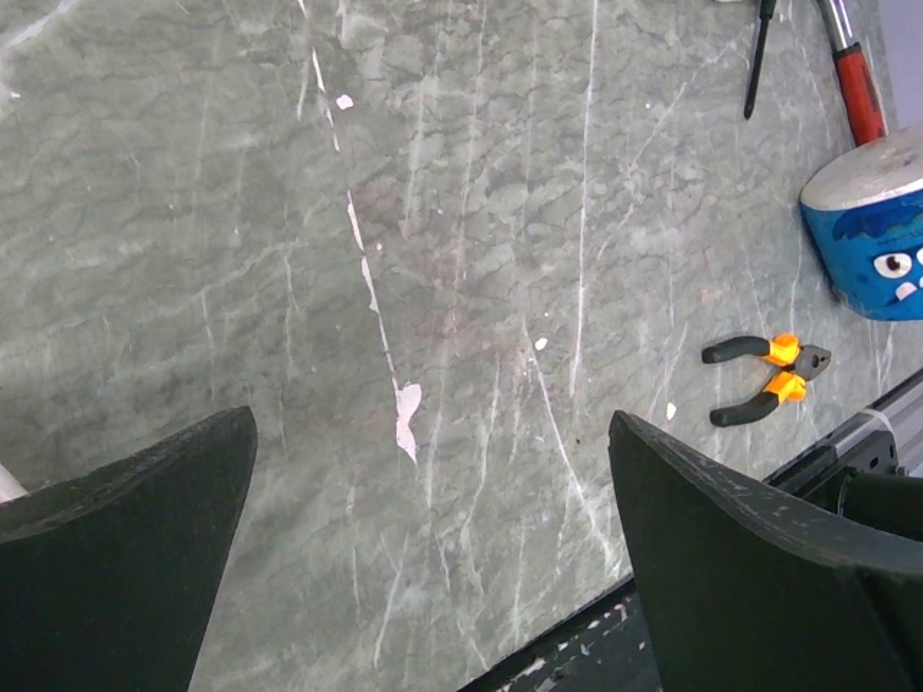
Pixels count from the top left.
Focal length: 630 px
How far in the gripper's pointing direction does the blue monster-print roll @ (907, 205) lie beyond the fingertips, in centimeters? 24.5 cm
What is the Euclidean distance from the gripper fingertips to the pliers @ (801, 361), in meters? 0.375 m
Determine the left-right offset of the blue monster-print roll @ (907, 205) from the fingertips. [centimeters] Right 29.6 cm
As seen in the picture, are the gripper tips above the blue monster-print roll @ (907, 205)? No
